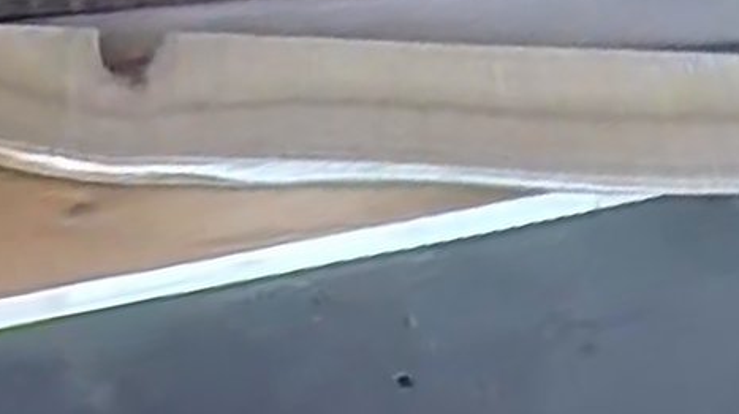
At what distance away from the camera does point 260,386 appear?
1.467 ft

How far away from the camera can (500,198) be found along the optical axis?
0.51 m

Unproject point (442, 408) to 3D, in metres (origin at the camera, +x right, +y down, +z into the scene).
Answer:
(0.027, 0.074, 0.451)

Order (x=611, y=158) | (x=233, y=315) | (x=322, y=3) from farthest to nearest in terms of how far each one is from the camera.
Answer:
(x=322, y=3) > (x=611, y=158) > (x=233, y=315)

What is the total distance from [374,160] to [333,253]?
4.3 cm

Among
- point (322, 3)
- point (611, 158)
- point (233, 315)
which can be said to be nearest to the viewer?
point (233, 315)

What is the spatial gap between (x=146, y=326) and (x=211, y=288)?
0.105 feet

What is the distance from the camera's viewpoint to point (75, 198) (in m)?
0.48

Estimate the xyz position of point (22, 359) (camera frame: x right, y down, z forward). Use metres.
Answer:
(-0.127, 0.056, 0.440)

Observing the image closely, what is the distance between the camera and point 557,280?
500 millimetres

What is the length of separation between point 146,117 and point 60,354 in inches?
4.26

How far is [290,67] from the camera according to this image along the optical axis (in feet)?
1.69

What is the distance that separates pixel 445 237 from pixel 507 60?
0.09 m

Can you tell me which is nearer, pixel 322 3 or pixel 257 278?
pixel 257 278

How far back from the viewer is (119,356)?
1.470 feet

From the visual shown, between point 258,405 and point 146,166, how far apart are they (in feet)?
0.37

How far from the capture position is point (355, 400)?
448 mm

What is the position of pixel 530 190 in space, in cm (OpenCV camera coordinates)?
(6.7, -0.7, 51.3)

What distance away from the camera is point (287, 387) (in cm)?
44.8

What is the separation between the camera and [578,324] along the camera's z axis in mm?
486

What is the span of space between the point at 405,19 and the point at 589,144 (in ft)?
0.47

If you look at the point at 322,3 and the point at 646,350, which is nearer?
the point at 646,350
